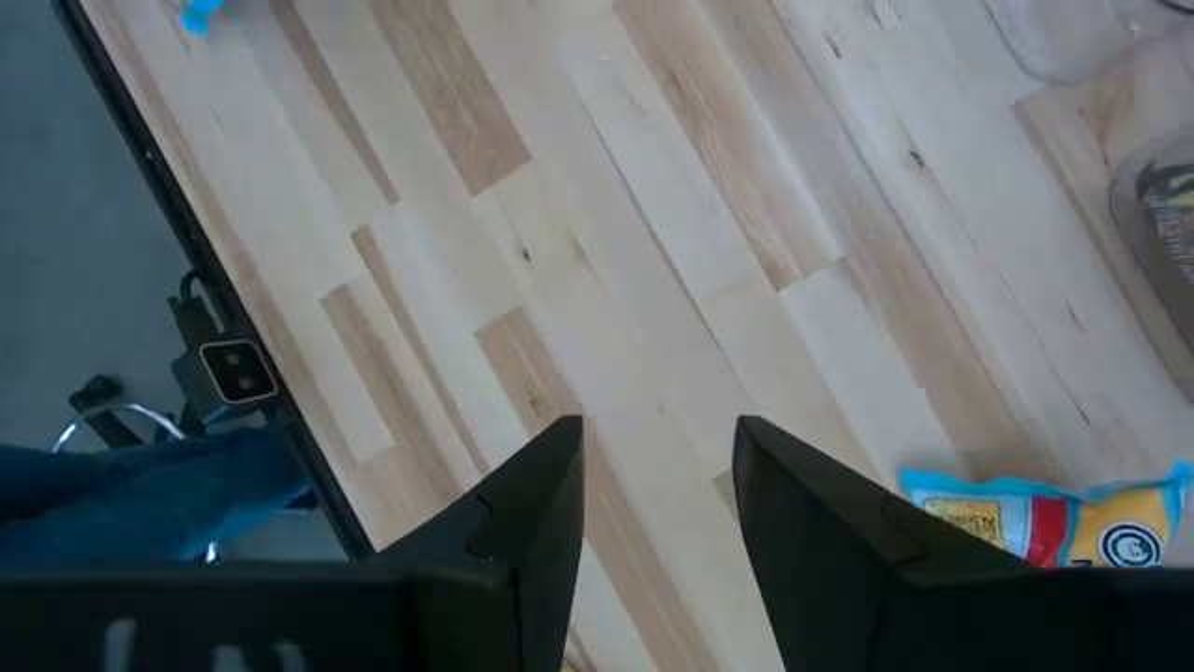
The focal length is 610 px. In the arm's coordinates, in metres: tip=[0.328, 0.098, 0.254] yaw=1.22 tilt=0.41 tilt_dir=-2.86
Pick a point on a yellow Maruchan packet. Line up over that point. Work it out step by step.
Yellow Maruchan packet: pixel (1105, 525)
Where the gripper would land: (731, 358)
Offset right in the picture ≈ 0.169 m
Offset up in the picture ≈ -0.068 m
Picture right, in the arm's axes = (cos(yaw), sin(yaw)) = (cos(1.22), sin(1.22)) = (0.344, 0.939)
Picture up, in the arm's axes = (-sin(yaw), cos(yaw)) = (-0.939, 0.344)
Move = offset right × picture right + offset up × picture up = 0.169 × (0.344, 0.939) + (-0.068) × (-0.939, 0.344) = (0.122, 0.135) m
Target = tip + move = (0.328, 0.098) + (0.122, 0.135) = (0.450, 0.233) m
Distance to move = √(0.122² + 0.135²) = 0.182 m
Lined up to begin with (within 0.02 m)? 0.182 ≥ 0.02, so no
